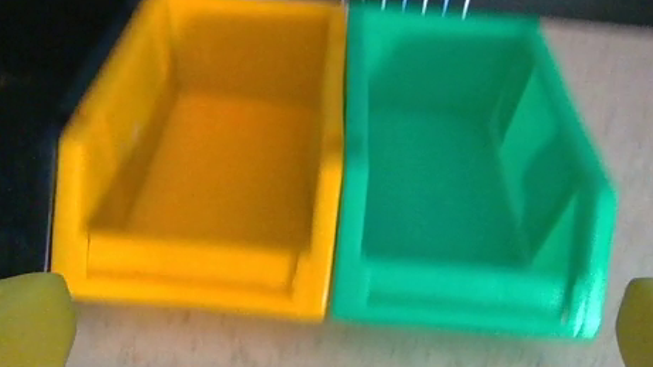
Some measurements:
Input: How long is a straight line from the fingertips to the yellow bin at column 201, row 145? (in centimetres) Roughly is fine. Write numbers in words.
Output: Twenty-seven centimetres.
